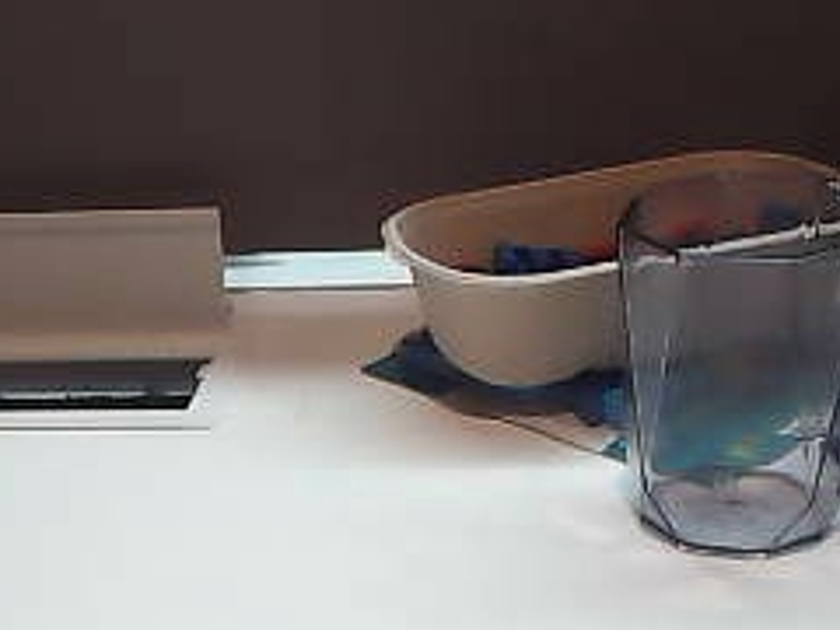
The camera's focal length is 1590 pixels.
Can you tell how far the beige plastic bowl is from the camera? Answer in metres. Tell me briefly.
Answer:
Around 0.582 meters.
